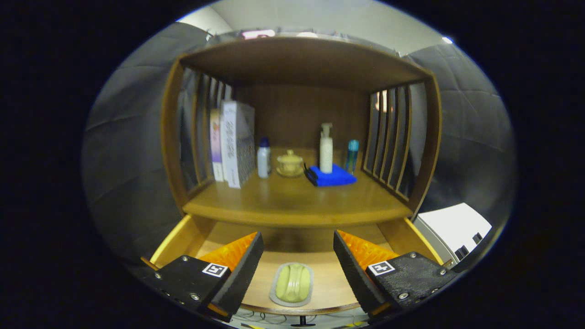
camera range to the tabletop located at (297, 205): 31.5cm
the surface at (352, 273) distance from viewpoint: 7.4cm
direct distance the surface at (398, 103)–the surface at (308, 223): 43.3cm
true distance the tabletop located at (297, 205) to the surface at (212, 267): 25.9cm
